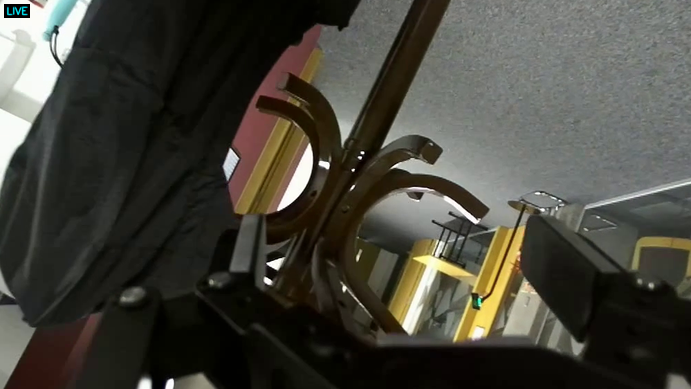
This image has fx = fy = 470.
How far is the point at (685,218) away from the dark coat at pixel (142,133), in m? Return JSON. {"answer_m": 4.20}
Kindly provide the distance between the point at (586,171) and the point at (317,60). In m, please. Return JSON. {"answer_m": 2.29}
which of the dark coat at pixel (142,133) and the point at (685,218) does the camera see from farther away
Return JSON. {"answer": "point at (685,218)"}
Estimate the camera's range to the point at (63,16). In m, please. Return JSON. {"answer_m": 2.07}
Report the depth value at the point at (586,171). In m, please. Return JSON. {"answer_m": 3.88}
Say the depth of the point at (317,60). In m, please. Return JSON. {"answer_m": 3.86}
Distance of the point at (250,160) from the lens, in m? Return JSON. {"answer_m": 3.06}
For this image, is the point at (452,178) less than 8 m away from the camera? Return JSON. {"answer": true}
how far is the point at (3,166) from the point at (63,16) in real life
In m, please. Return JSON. {"answer_m": 0.76}
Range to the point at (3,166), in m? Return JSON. {"answer_m": 2.09}
